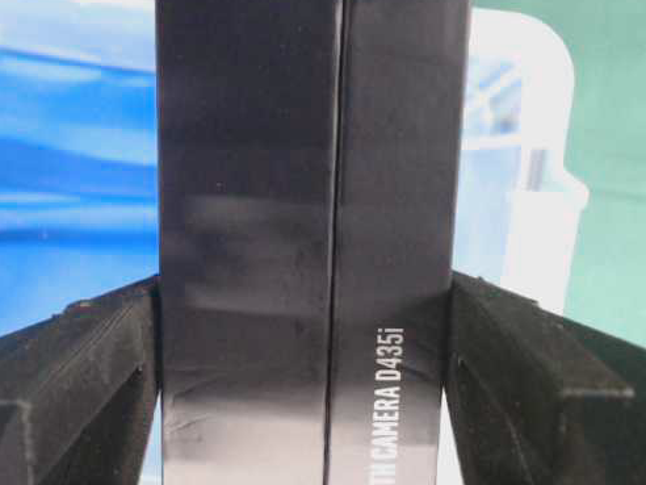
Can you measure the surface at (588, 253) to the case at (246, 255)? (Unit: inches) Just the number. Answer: 14
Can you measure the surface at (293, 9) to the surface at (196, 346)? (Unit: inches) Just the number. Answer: 2
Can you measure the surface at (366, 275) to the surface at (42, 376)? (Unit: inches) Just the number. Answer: 2
